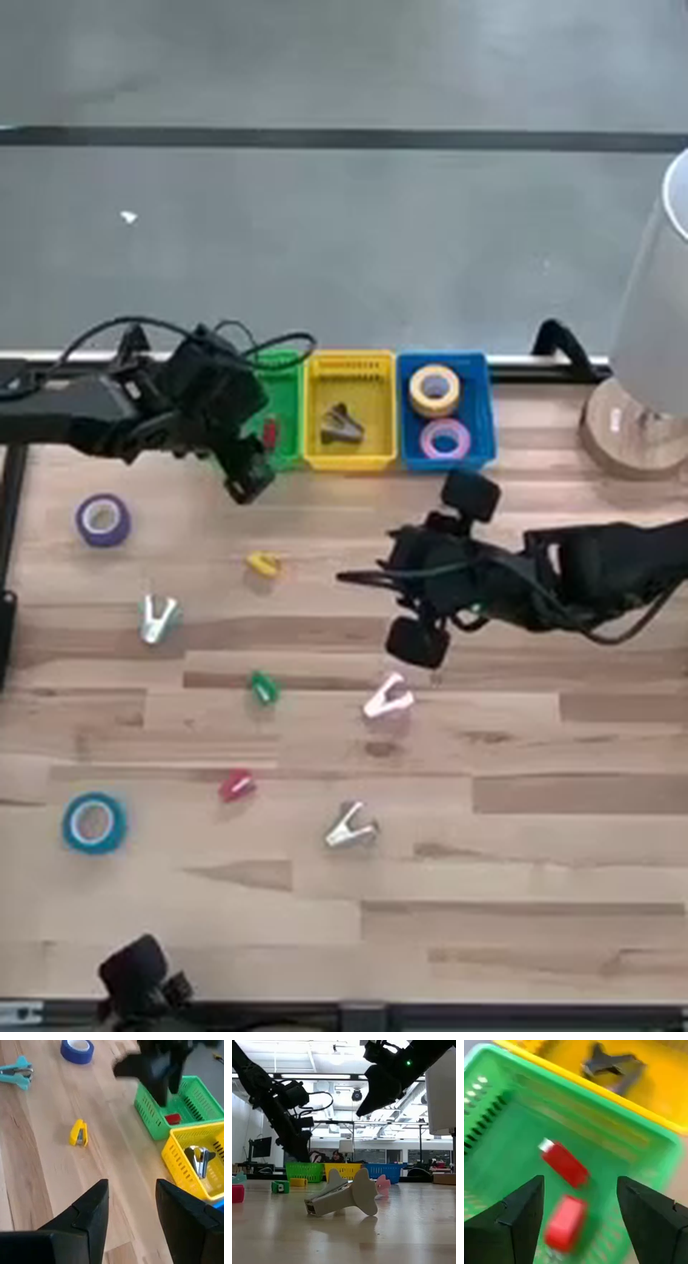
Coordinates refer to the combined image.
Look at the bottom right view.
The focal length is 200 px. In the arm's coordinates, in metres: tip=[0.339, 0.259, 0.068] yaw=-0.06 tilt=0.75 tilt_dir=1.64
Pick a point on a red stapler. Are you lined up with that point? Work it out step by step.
Red stapler: pixel (563, 1163)
Spot straight below the gripper: (584, 1201)
Offset right in the image ≈ -0.014 m
Offset up in the image ≈ 0.025 m
Image right, in the arm's axes = (cos(yaw), sin(yaw)) = (cos(-0.06), sin(-0.06)) = (0.998, -0.060)
Image up, in the arm's axes = (-sin(yaw), cos(yaw)) = (0.060, 0.998)
Move = offset right × image right + offset up × image up = -0.014 × (0.998, -0.060) + 0.025 × (0.060, 0.998) = (-0.012, 0.026) m
Goal = tip + move = (0.339, 0.259) + (-0.012, 0.026) = (0.327, 0.285) m
Length of the move = √((-0.012)² + 0.026²) = 0.029 m
Lined up (within 0.02 m)? 0.029 ≥ 0.02, so no
